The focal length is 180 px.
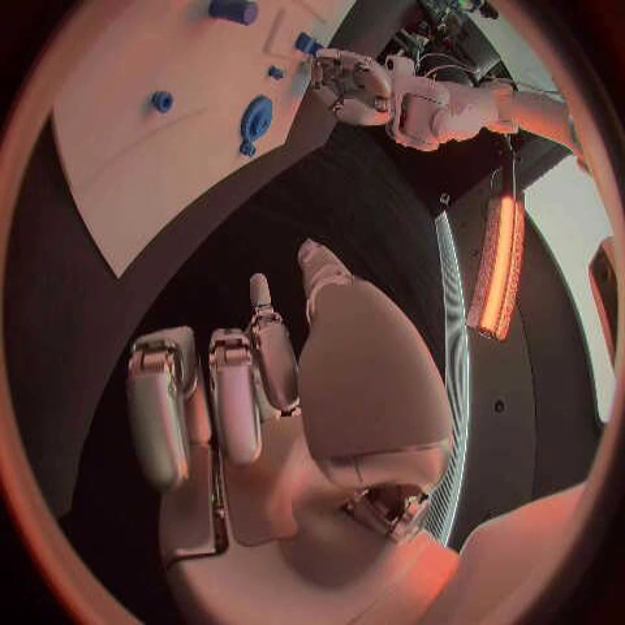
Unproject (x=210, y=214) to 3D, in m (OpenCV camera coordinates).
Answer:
(-0.184, -0.146, 0.279)

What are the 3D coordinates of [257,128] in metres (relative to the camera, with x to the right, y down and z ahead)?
(-0.076, -0.218, 0.199)

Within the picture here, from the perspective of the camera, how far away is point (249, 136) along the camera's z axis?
7.97 inches

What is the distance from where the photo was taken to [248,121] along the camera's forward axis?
18.1 centimetres

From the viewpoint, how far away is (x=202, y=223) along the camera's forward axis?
0.272 meters

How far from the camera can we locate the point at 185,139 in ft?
0.403

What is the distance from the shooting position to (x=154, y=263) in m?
0.195

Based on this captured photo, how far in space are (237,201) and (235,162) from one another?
12.3cm

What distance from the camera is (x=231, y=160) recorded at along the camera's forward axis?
223 millimetres

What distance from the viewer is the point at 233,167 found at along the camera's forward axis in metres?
0.241

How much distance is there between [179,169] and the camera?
14.2 centimetres

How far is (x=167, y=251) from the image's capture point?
214mm

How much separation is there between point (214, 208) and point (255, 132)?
0.455ft

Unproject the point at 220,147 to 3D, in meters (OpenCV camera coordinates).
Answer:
(-0.121, -0.180, 0.182)
